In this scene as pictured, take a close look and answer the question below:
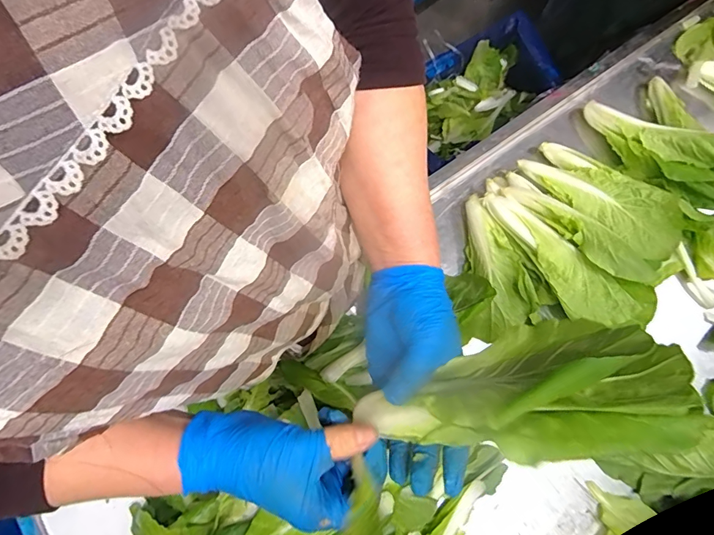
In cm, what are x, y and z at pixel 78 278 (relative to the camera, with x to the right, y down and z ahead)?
(-11.4, 0.4, 17.6)

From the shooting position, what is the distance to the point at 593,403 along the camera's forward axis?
0.829 ft

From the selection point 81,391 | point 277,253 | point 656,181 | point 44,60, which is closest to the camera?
point 44,60

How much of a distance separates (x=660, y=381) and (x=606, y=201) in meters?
0.336

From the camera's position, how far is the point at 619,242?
1.544 feet

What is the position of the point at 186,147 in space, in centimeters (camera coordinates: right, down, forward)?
(-7.1, -5.1, 17.9)

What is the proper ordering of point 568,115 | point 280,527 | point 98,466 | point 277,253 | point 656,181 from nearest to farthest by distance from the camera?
point 277,253 → point 98,466 → point 280,527 → point 656,181 → point 568,115

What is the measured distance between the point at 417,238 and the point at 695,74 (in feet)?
1.734

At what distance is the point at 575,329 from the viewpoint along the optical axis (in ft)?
1.010

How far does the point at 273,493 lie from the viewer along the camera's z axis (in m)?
0.300

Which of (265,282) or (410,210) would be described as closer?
(265,282)

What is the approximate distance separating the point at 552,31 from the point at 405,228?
77.6cm

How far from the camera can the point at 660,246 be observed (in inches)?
19.38

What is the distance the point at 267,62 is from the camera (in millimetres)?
178

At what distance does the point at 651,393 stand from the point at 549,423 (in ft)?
0.191

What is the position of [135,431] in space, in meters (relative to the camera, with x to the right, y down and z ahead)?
(-0.155, 0.115, 0.303)

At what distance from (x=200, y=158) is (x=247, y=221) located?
0.139ft

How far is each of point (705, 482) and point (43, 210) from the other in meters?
0.622

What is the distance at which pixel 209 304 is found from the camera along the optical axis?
0.762 ft

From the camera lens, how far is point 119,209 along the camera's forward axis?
0.171 meters

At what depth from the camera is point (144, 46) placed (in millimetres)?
152

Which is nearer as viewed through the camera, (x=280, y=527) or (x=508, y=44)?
(x=280, y=527)

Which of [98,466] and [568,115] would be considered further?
[568,115]
